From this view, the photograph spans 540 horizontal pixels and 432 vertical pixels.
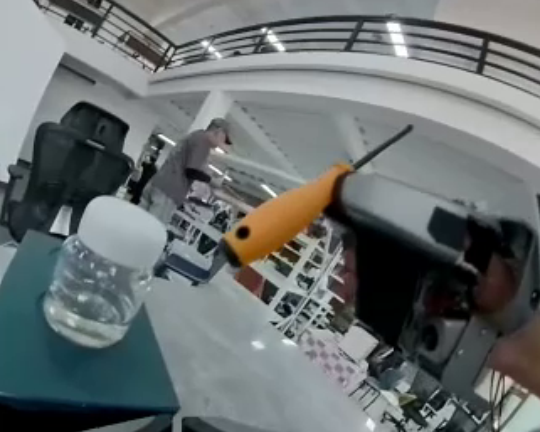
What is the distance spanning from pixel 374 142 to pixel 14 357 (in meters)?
3.623

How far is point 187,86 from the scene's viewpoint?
3757 mm

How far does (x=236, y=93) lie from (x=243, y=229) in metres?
3.415

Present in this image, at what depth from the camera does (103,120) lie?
40.24 inches

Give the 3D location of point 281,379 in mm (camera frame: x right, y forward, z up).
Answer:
(46, 495, -346)

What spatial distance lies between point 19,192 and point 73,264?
4.961 feet

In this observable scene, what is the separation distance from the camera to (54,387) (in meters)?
0.088

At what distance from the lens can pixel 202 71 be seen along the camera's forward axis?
350.9cm

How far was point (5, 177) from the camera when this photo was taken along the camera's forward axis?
7.247ft

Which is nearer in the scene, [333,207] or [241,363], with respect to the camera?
[333,207]

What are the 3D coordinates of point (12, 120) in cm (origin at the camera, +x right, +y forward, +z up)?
(-291.7, 214.2, 147.1)

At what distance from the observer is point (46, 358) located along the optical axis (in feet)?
0.330

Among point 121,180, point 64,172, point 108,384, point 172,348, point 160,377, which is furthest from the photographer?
point 121,180

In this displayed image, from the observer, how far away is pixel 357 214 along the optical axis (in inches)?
6.14

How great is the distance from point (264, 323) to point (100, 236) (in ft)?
2.421

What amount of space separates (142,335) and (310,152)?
4.474 metres

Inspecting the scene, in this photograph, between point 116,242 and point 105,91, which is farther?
point 105,91

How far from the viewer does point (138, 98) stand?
4.872 meters

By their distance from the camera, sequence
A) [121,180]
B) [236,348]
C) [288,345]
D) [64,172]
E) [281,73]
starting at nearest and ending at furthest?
[236,348] → [288,345] → [64,172] → [121,180] → [281,73]

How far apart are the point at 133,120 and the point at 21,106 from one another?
2961 mm

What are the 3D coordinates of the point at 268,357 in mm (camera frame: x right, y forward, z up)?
(13, 560, -331)

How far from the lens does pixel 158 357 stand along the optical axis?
17.8 centimetres

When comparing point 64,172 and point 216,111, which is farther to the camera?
point 216,111
